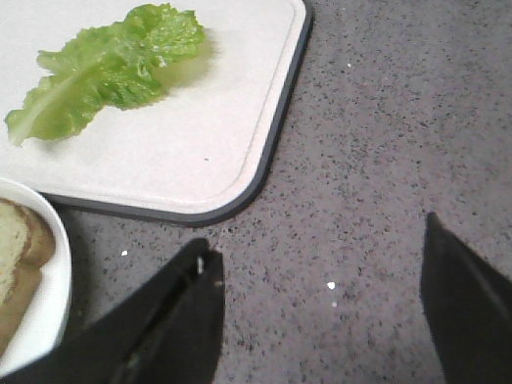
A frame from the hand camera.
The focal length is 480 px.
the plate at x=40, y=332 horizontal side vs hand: Left.
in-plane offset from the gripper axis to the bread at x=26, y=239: 16.7 cm to the left / 8.2 cm down.
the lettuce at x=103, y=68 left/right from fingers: 16.2 cm to the left.
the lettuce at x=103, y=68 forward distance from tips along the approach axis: 26.5 cm.
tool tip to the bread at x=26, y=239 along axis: 14.3 cm.
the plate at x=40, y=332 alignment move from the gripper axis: 14.8 cm to the left / 11.8 cm down.
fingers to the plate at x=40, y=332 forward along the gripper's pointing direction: 10.9 cm.
